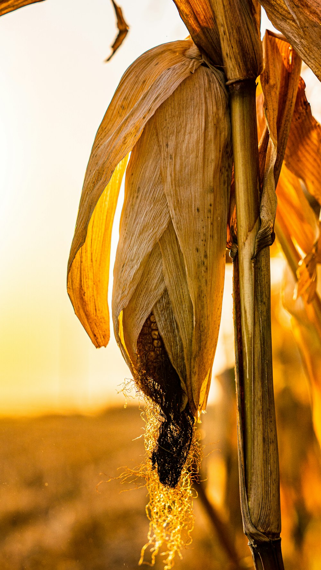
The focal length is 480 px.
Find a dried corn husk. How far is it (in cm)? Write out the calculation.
Location: (178, 229)
Edge pixels: (193, 411), (198, 69)
Apparent size = √((198 − 193)² + (411 − 69)²) = 342 px
Actual size ≈ 20.0 cm
Depth = focal length × actual size ÷ apparent size = 480 × 20.0 ÷ 342 = 28.1 cm
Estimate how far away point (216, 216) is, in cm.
27.8
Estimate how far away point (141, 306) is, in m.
0.29
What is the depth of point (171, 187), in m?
0.28
